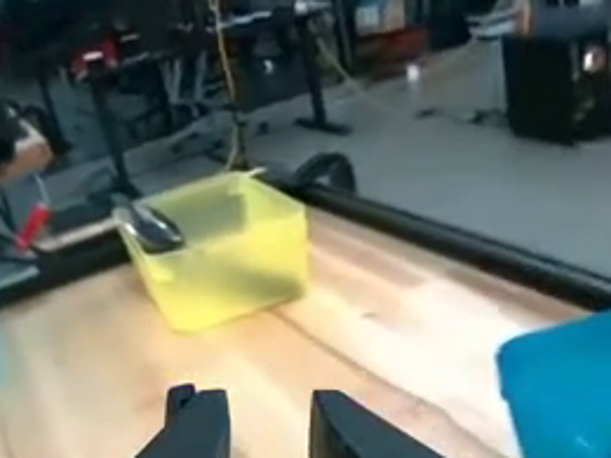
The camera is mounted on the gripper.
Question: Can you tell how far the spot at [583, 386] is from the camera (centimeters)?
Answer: 34.2 centimeters

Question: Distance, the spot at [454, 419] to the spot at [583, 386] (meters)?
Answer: 0.058 meters

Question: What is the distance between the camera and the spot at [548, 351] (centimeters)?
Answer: 33.5 centimeters

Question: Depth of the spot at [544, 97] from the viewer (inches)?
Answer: 129.9 inches

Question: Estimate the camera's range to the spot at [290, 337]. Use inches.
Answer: 18.2 inches

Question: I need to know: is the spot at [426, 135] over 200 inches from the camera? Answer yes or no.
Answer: no

